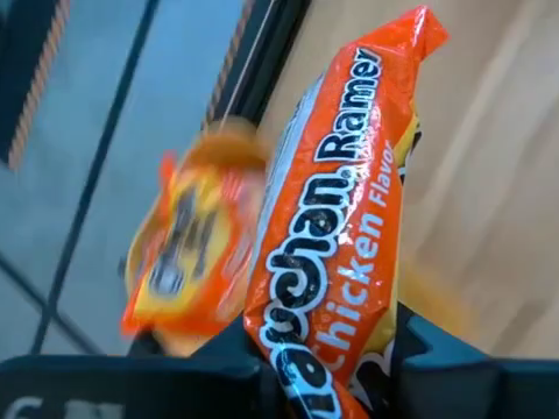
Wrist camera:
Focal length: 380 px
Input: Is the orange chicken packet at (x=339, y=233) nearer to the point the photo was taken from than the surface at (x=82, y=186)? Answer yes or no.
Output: yes
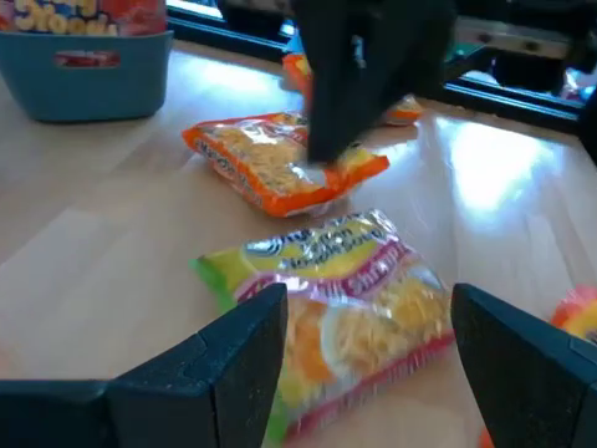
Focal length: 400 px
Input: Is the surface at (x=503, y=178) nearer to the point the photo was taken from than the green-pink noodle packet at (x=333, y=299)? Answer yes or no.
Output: no
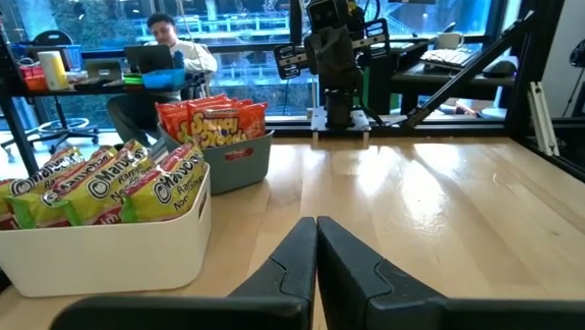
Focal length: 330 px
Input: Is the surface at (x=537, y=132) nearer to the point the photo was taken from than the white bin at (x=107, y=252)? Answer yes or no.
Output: no
